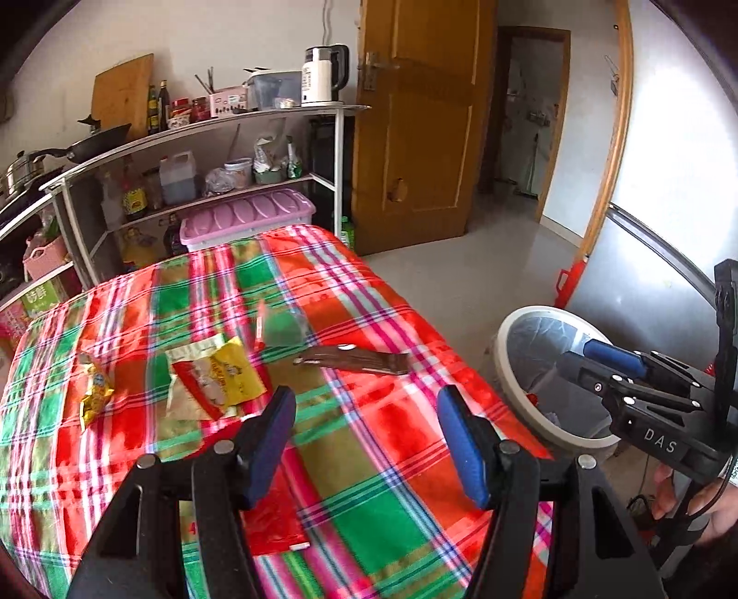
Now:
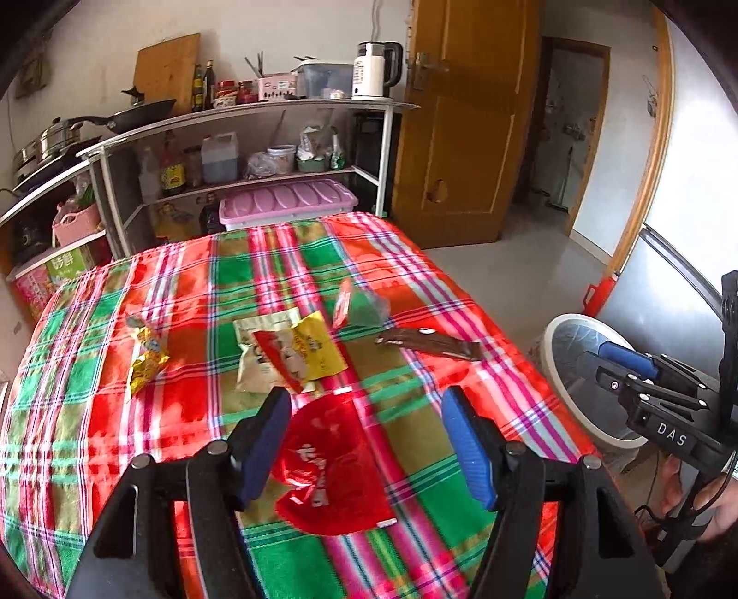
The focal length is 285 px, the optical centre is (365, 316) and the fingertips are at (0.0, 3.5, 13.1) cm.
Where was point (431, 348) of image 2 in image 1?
[350, 364]
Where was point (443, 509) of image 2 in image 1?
[360, 534]
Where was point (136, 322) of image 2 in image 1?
[85, 359]
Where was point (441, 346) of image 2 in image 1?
[362, 362]
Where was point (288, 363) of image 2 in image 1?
[205, 391]
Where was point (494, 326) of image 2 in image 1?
[431, 333]
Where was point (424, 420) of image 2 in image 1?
[341, 442]
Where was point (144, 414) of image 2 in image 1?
[97, 443]
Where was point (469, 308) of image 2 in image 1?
[402, 315]
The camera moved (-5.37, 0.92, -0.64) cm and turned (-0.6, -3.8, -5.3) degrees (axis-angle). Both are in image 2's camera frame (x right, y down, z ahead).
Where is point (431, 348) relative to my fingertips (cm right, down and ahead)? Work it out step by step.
Match in image 1: (350, 364)
Lens distortion: small
With the camera's turn undone = (350, 364) rotated by (0.6, 3.8, 5.3) degrees = (365, 360)
Parallax in x = 365 - 431 = -66 px
Pixels from centre = 365 - 365 = 0 px
Depth = (focal length × move right - pixels from centre × move ahead) / parallax = (285 × (-5.37) - 0 × (-0.64)) / (-66) = (-1530.45 - 0) / (-66) = -1530.45 / (-66) = 23.2 cm
Right of the camera = (x - centre x) × depth / focal length = (431 - 365) × 23.2 / 285 = 5.4 cm
Down from the camera = (y - centre y) × depth / focal length = (348 - 316) × 23.2 / 285 = 2.6 cm
From the fingertips = (right, down, depth) - fingertips = (5.4, 2.6, 23.2) - (0.0, 3.5, 13.1) = (5.4, -0.9, 10.1) cm
Between the fingers? no
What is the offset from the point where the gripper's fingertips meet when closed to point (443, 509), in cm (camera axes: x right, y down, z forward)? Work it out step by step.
Match in image 1: (360, 534)
Lens distortion: too large to triangulate
Depth ≈ 14.0 cm
Right of the camera ≈ 4.8 cm
Down from the camera ≈ 11.8 cm
From the fingertips = (right, down, depth) - fingertips = (4.8, 11.8, 14.0) - (0.0, 3.5, 13.1) = (4.8, 8.3, 0.9) cm
Between the fingers? no
